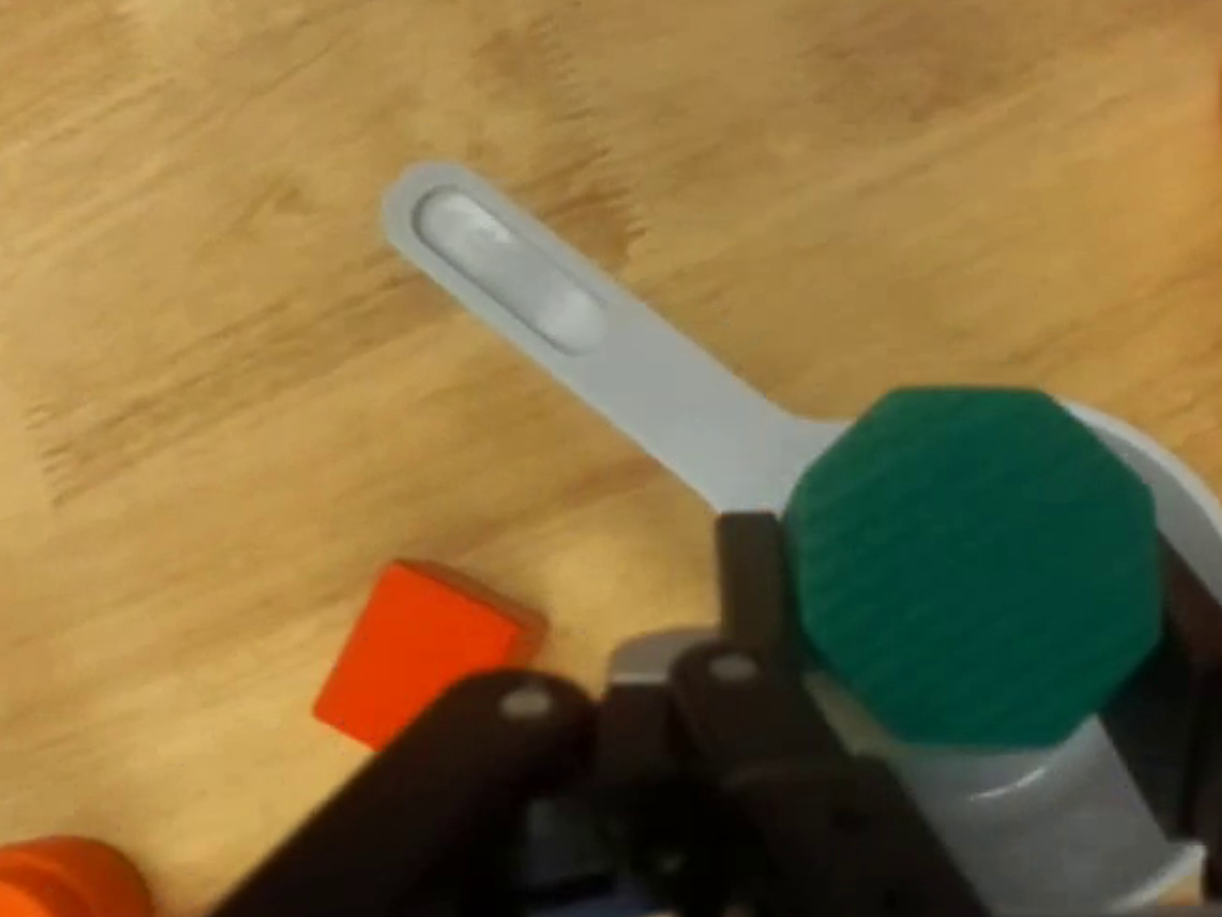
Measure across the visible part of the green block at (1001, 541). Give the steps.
Real size ≈ 4.0 cm
Edges: (851, 692), (1103, 440)
Size in pixels = √((1103 − 851)² + (692 − 440)²) = 356 px
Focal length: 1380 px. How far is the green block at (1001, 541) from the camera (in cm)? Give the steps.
Distance = focal length × real size / size in pixels = 1380 × 4.0 / 356 = 15.5 cm
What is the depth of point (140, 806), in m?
0.281
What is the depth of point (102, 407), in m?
0.291
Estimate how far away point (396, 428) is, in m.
0.287
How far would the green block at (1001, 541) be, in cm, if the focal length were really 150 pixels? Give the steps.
Distance = focal length × real size / size in pixels = 150 × 4.0 / 356 = 1.7 cm
